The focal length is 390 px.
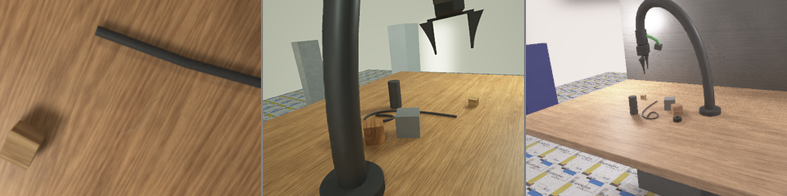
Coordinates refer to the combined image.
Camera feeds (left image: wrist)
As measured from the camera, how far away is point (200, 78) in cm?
25.9

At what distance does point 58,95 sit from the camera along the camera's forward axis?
0.866 ft

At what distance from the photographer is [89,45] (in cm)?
25.4

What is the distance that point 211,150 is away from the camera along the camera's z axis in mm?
273

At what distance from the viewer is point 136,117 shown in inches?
10.52

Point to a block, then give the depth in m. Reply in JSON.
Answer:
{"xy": [22, 145], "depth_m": 0.251}
